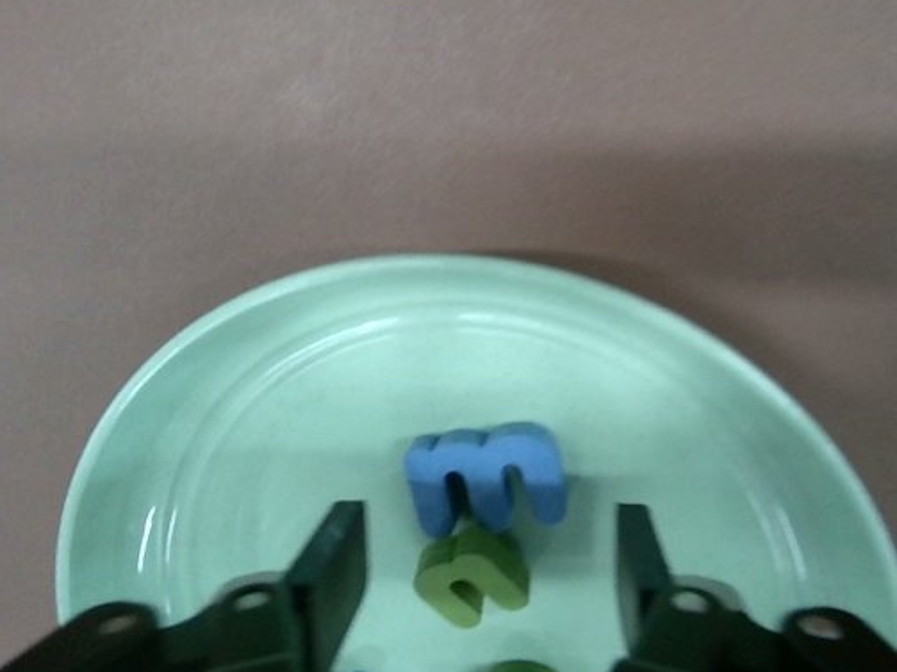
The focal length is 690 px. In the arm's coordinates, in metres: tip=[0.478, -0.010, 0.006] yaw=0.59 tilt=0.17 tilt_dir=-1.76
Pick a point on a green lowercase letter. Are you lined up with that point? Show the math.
Green lowercase letter: at (475, 573)
Spot straight below the gripper: (488, 561)
Offset right in the picture ≈ -0.003 m
Offset up in the picture ≈ -0.002 m
Picture right, in the arm's axes = (cos(yaw), sin(yaw)) = (cos(0.59), sin(0.59)) = (0.831, 0.556)
Picture up, in the arm's axes = (-sin(yaw), cos(yaw)) = (-0.556, 0.831)
Move = offset right × picture right + offset up × picture up = -0.003 × (0.831, 0.556) + (-0.002) × (-0.556, 0.831) = (-0.001, -0.003) m
New position = tip + move = (0.478, -0.010) + (-0.001, -0.003) = (0.477, -0.013) m
Distance to move = √((-0.001)² + (-0.003)²) = 0.003 m
Lined up (within 0.02 m)? 0.003 < 0.02, so yes
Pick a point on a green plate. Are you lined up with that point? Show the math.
Green plate: at (189, 401)
Spot straight below the gripper: (488, 561)
Offset right in the picture ≈ -0.072 m
Offset up in the picture ≈ 0.038 m
Picture right, in the arm's axes = (cos(yaw), sin(yaw)) = (cos(0.59), sin(0.59)) = (0.831, 0.556)
Picture up, in the arm's axes = (-sin(yaw), cos(yaw)) = (-0.556, 0.831)
Move = offset right × picture right + offset up × picture up = -0.072 × (0.831, 0.556) + 0.038 × (-0.556, 0.831) = (-0.081, -0.008) m
New position = tip + move = (0.478, -0.010) + (-0.081, -0.008) = (0.397, -0.018) m
Distance to move = √((-0.081)² + (-0.008)²) = 0.081 m
Lined up (within 0.02 m)? 0.081 ≥ 0.02, so no
